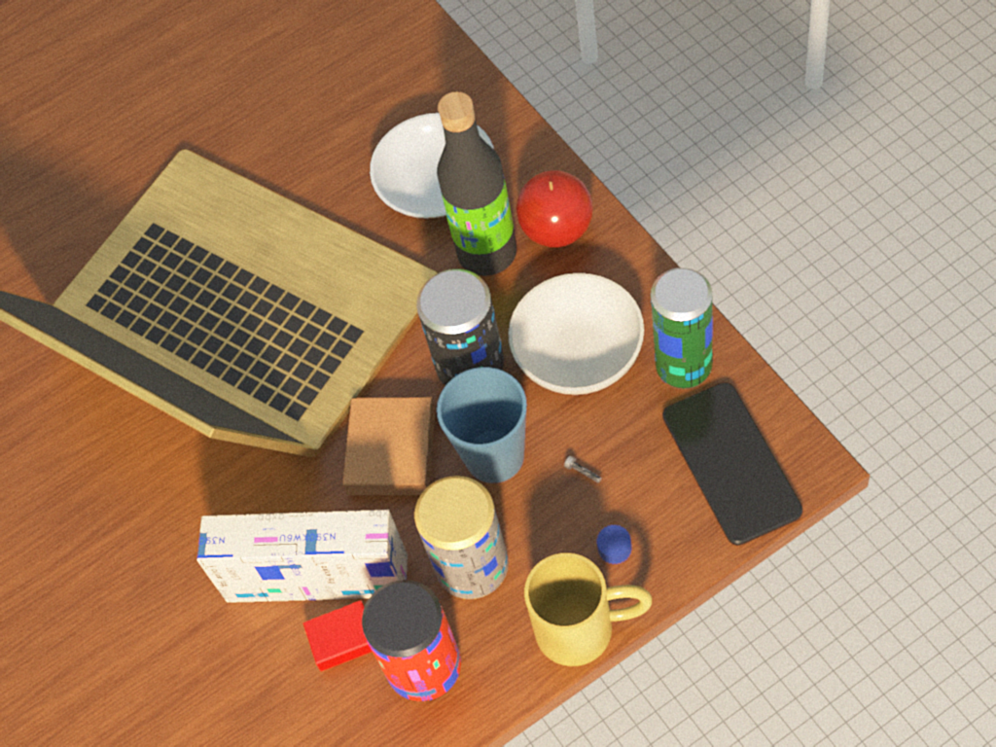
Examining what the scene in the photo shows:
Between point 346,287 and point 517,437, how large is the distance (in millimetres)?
278

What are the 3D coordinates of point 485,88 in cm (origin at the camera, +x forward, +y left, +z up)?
(175.0, 1.3, 29.7)

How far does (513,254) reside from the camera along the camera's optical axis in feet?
5.37

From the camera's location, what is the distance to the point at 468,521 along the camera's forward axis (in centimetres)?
138.5

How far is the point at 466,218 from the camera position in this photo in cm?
155.3

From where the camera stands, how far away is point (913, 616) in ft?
7.68

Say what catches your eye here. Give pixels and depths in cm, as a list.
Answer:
- bolt (581, 469): 152.1 cm

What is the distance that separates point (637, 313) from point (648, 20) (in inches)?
57.21

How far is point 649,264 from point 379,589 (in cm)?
45.3

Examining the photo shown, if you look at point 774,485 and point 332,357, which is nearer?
point 774,485

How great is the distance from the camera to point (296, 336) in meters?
1.62

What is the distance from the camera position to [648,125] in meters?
2.79

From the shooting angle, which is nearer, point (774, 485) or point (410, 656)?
point (410, 656)

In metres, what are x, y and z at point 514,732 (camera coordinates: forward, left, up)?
(1.436, -0.014, -0.307)

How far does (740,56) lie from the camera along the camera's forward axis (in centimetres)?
283.6

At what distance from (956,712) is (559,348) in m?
1.00

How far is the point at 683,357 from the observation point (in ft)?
4.92

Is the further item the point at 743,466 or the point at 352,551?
the point at 743,466
